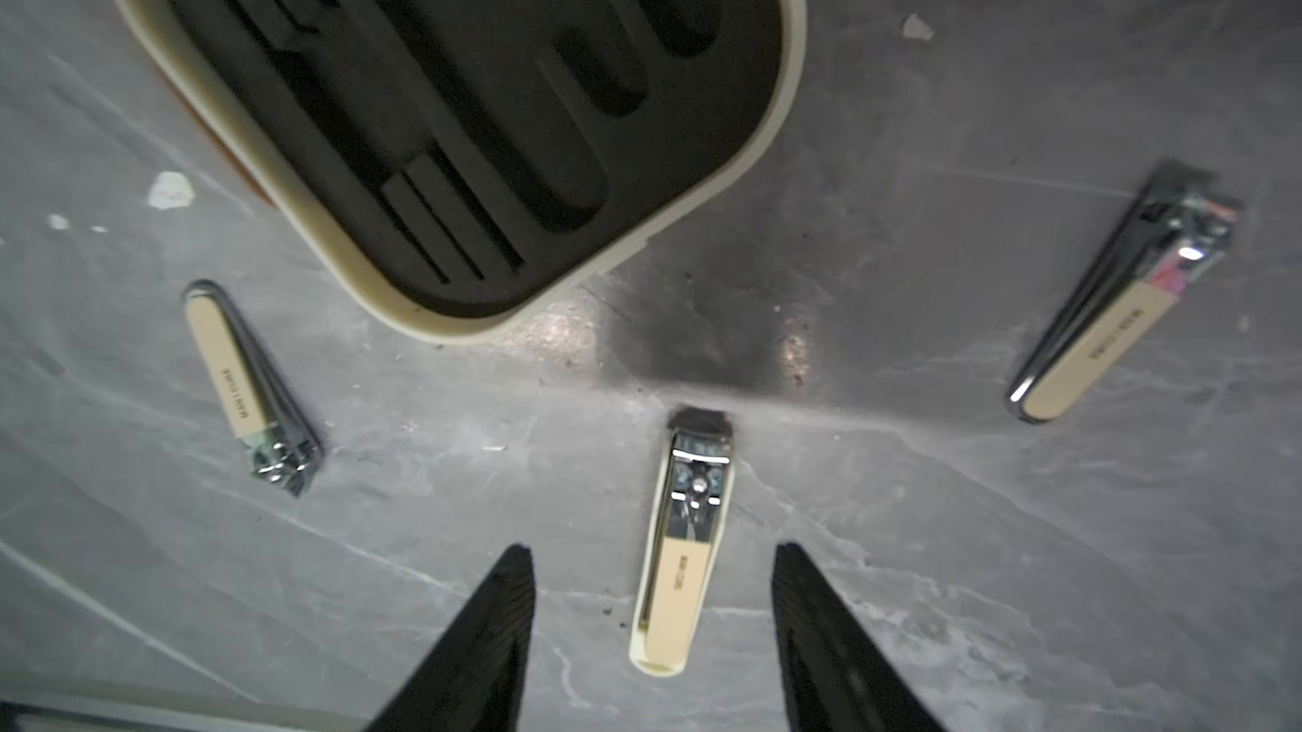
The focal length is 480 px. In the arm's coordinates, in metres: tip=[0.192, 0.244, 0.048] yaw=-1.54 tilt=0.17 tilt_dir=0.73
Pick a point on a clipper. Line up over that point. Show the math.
Clipper: pixel (697, 475)
Where the gripper would land: (647, 446)
Offset right in the picture ≈ 0.013 m
Offset up in the picture ≈ 0.001 m
Picture right, in the arm's axes = (cos(yaw), sin(yaw)) = (cos(-1.54), sin(-1.54)) = (0.031, -1.000)
Picture up, in the arm's axes = (-sin(yaw), cos(yaw)) = (1.000, 0.031)
Move = offset right × picture right + offset up × picture up = 0.013 × (0.031, -1.000) + 0.001 × (1.000, 0.031) = (0.001, -0.013) m
New position = tip + move = (0.192, 0.244) + (0.001, -0.013) = (0.193, 0.231) m
Length of the move = √(0.001² + (-0.013)²) = 0.013 m
Lined up to begin with (within 0.02 m)? 0.013 < 0.02, so yes
